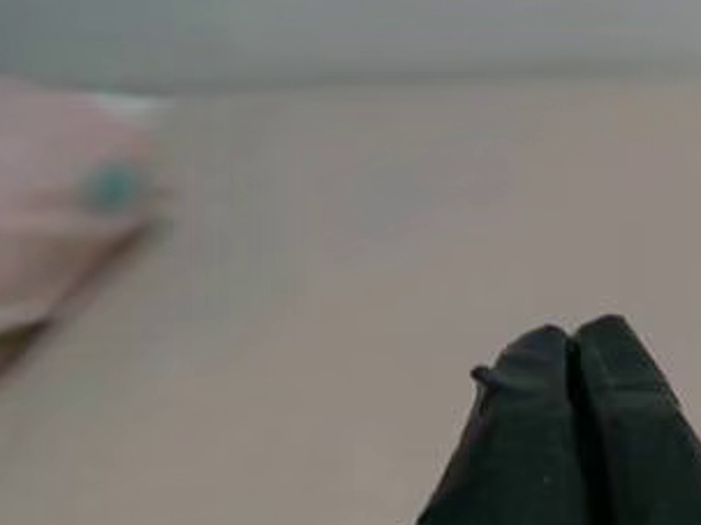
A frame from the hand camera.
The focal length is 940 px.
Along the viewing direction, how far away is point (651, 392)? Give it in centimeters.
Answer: 8.2
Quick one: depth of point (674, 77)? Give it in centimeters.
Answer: 79.4
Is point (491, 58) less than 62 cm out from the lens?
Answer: Nope
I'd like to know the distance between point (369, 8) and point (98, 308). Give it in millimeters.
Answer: 396
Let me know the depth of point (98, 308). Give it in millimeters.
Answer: 640
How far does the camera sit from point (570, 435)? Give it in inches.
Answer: 3.1
